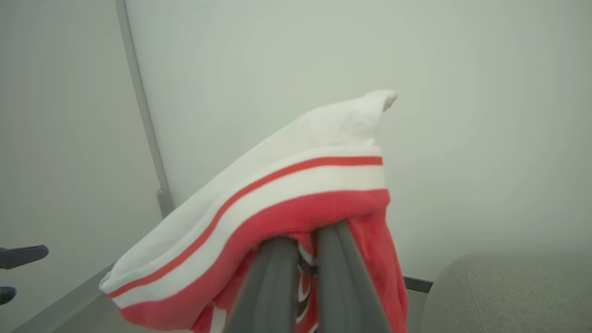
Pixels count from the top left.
Q: How far away does the surface at 83,278 sit from the point where this was shot?
A: 0.669 m
Q: Distance of the surface at 143,197 from camera < 1.9 m? Reply YES or NO.
A: YES
Q: Camera distance of the surface at 83,138?
A: 0.647 m
Q: what depth is the surface at 521,161 at
A: 0.472 m
Q: Is the surface at 154,126 nearer the camera than the surface at 405,220 is? Reply YES or NO.
A: NO
Q: If I'm looking through this camera, how far away is the surface at 253,56?
A: 0.604 m
